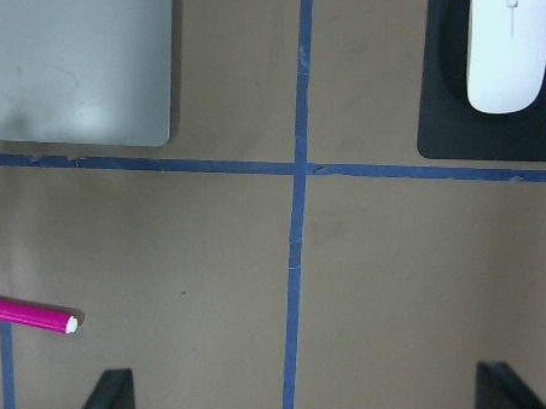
**Question:** Could you work out the distance between point (x=33, y=315) and point (x=266, y=245)? [mm] Return JSON.
**Answer:** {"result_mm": 205}

**Question:** From this vantage point, how far off is point (x=230, y=46)? [mm] Return JSON.
**Answer:** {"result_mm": 435}

**Question:** What's the depth to point (x=33, y=315)? [mm] Return JSON.
**Answer:** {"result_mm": 473}

**Question:** Estimate, in the real 3D scene, the distance from point (x=230, y=46) to point (x=439, y=19). [mm] Return JSON.
**Answer:** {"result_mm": 164}

**Question:** How far is point (x=181, y=11) from where the picture was taken? [mm] Return JSON.
**Answer:** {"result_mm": 428}

